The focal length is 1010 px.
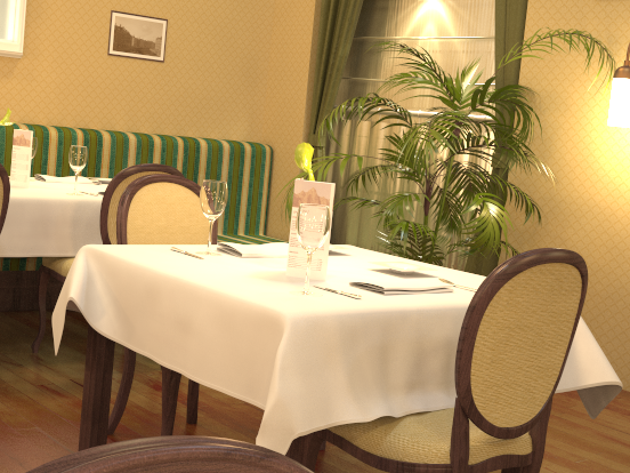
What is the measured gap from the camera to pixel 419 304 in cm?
263

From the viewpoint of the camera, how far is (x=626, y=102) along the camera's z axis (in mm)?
4885

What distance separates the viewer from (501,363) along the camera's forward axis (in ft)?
7.92

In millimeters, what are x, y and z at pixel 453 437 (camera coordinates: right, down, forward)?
(325, 470, 2402)

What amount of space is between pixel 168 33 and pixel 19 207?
2.82 meters

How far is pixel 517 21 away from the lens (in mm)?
5775

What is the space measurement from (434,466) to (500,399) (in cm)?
22

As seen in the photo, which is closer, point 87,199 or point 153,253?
point 153,253

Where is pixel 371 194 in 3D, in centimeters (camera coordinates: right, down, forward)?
(38, -29, 692)

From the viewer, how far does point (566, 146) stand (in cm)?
550

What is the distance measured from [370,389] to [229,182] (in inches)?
191

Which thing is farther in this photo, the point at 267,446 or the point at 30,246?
the point at 30,246

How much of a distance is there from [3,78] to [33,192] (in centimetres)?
187

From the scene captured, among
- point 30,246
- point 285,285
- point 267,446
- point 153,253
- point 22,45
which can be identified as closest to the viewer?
point 267,446

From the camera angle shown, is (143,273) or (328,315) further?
(143,273)

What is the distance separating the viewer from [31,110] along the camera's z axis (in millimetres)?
6358

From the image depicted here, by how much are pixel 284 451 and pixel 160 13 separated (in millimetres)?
5121

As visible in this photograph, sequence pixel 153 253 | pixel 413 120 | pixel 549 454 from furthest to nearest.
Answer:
pixel 413 120 → pixel 549 454 → pixel 153 253

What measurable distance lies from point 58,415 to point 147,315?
4.20 feet

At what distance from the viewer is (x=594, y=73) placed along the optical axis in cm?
537

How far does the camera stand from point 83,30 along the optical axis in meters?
6.51

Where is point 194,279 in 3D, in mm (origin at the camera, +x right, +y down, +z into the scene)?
(-315, 111, 2639)

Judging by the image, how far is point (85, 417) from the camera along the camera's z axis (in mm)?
3139
